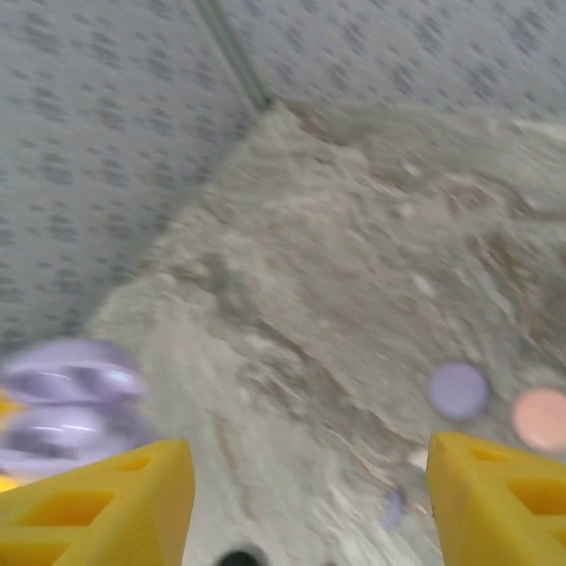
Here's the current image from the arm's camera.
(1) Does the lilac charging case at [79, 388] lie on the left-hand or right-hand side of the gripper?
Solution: left
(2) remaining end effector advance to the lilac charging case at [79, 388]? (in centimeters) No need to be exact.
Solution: 5
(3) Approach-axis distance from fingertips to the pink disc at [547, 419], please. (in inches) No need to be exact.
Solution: 8
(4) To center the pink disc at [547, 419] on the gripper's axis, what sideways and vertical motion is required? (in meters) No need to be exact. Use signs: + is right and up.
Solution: (0.19, -0.17)
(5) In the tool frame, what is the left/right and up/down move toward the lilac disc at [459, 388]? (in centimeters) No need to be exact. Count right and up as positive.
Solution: (13, -18)
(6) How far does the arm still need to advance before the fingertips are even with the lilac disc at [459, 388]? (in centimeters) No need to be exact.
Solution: 25
